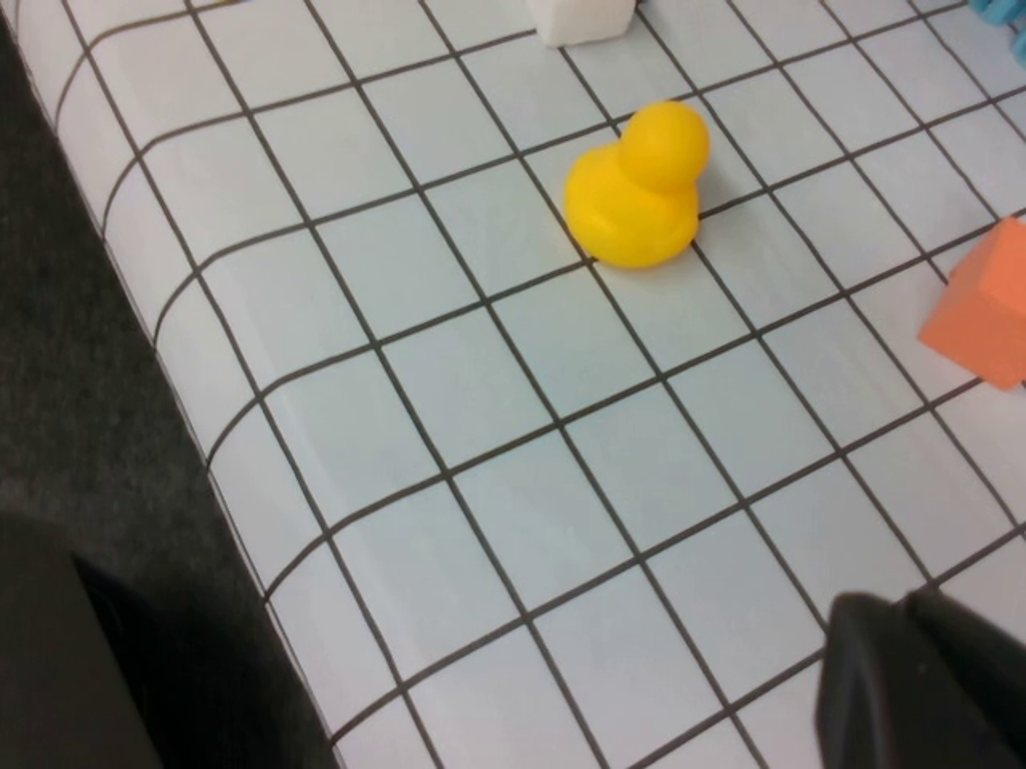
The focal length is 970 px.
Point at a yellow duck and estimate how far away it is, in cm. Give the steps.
Pixel: (642, 189)
Edges: (623, 268), (645, 108)
Apparent span = sqrt((645 - 623)^2 + (268 - 108)^2) = 162 px
Physical span: about 6.3 cm
Depth = focal length * physical span / apparent span = 970 * 6.3 / 162 = 37.7 cm
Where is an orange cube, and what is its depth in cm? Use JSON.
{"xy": [988, 313], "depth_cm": 38.2}
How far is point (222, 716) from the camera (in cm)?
107.4
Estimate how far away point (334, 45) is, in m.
0.42
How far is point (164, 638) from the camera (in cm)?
110.1
